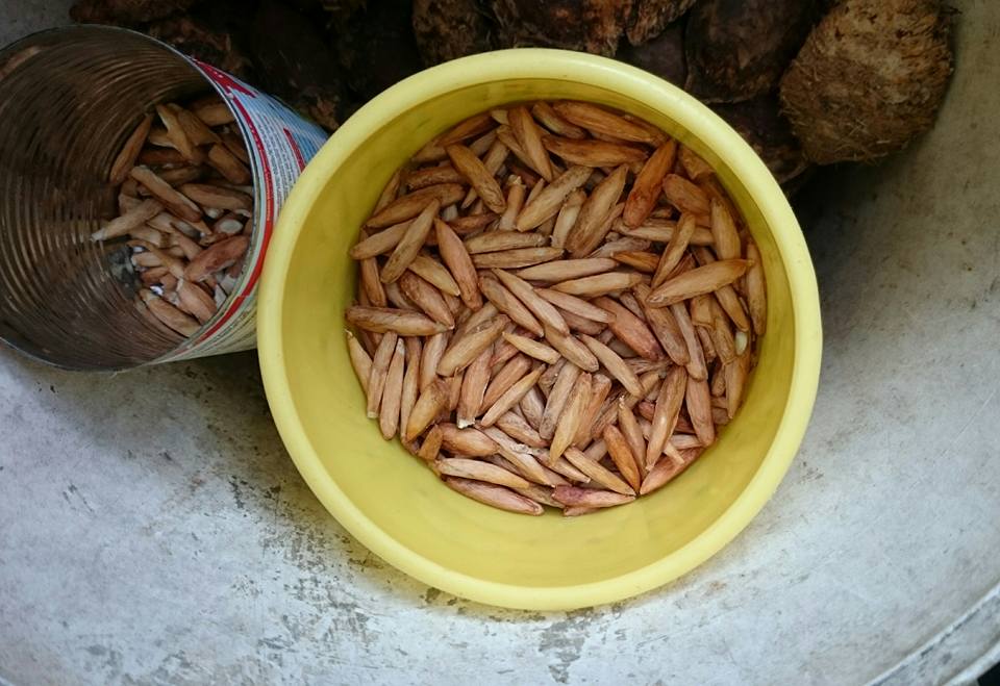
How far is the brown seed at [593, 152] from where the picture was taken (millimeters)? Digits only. 361
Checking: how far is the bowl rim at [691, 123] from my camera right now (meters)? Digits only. 0.326
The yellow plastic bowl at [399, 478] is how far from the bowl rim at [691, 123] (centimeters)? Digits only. 10.8
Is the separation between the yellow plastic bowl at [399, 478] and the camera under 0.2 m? no
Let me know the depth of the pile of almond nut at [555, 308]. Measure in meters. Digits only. 0.368
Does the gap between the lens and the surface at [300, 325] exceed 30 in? no
